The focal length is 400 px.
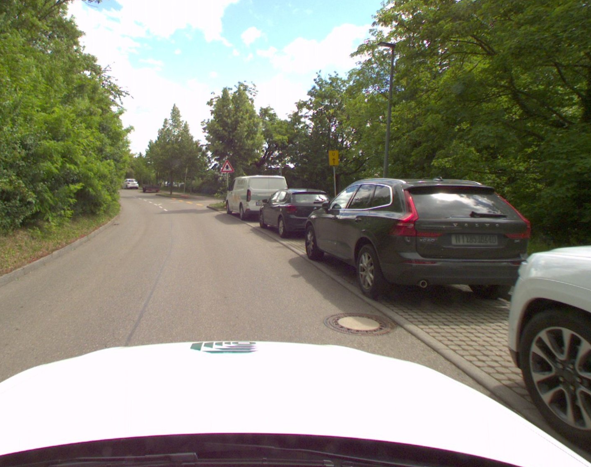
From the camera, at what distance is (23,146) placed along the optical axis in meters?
7.75

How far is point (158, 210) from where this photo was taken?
78.2ft

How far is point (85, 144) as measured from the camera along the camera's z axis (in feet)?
33.0

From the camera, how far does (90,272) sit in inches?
270

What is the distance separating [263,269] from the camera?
7.76 meters

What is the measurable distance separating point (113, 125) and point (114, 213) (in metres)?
4.29

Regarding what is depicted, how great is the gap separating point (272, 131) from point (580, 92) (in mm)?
30620

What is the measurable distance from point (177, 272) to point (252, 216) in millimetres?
10381

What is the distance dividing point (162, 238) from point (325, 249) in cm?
636

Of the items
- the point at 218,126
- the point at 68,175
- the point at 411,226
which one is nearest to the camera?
the point at 411,226

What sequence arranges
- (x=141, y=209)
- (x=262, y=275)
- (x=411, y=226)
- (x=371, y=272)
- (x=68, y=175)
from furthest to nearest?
(x=141, y=209)
(x=68, y=175)
(x=262, y=275)
(x=371, y=272)
(x=411, y=226)

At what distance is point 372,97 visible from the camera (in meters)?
23.8

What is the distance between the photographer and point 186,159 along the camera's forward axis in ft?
131

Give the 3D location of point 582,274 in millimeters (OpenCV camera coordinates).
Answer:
(1593, 208, 2707)

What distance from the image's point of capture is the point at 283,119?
49.1 m

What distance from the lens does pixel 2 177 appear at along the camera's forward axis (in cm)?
723

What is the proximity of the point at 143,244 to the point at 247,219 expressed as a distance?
7.36 metres

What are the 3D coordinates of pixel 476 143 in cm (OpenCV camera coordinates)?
(397, -205, 990)

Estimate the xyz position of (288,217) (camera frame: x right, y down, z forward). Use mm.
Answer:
(-280, -447, 11688)

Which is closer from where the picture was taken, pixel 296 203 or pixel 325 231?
pixel 325 231

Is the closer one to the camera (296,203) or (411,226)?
(411,226)

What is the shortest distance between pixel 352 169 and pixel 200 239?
3948cm

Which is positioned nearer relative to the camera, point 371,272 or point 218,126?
point 371,272
